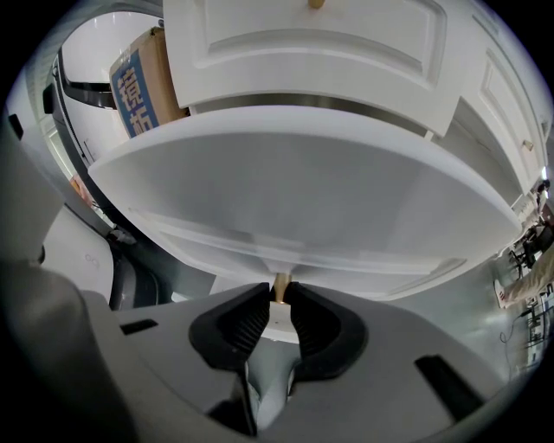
| closer: pixel (202, 309) or the small brass-coloured knob near (278, 286) | Pixel (202, 309) |
| lens-to-pixel (346, 303) distance | 6.9 cm |
| depth of pixel (316, 273) | 10.6 cm |
| sensor-to-pixel (316, 288) distance | 9.4 cm |
| pixel (269, 99) distance from lens | 12.5 cm |
